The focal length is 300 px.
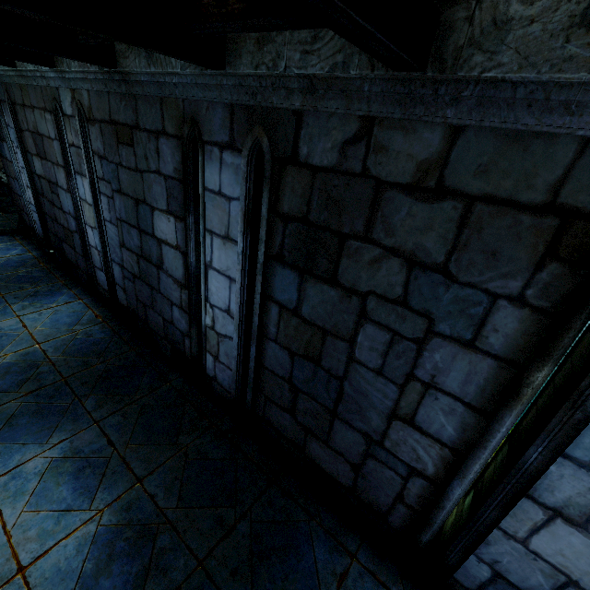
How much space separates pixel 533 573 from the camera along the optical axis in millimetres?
2248

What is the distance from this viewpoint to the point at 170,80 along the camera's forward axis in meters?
2.96

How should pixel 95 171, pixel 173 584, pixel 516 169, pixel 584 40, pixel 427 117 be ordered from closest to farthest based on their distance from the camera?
pixel 584 40, pixel 516 169, pixel 427 117, pixel 173 584, pixel 95 171

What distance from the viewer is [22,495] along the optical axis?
3131mm

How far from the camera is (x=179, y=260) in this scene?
4.05 meters

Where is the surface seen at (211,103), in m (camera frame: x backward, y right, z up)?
(-2.84, -0.80, 1.84)

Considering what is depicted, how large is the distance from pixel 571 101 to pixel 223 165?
8.53 ft

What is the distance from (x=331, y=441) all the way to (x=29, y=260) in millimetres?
8850

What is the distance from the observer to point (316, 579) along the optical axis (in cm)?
285

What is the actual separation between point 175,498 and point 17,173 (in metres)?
9.18

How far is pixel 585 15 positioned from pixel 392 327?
187cm

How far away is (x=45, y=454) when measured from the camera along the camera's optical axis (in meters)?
3.52

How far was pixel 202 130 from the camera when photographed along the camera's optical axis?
9.89 feet

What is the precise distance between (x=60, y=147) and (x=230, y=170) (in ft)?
15.5

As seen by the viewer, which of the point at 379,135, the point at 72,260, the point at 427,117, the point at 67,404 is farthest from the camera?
the point at 72,260

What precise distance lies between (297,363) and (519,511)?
2.10m

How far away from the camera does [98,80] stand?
3875mm

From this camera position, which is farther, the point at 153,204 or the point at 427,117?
the point at 153,204

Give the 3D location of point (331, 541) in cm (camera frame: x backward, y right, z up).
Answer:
(-313, 39, -262)

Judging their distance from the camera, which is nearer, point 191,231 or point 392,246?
point 392,246

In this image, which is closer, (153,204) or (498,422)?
(498,422)

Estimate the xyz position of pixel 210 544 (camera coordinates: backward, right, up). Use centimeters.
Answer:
(-298, -85, -252)

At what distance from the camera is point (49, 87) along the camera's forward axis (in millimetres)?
4949
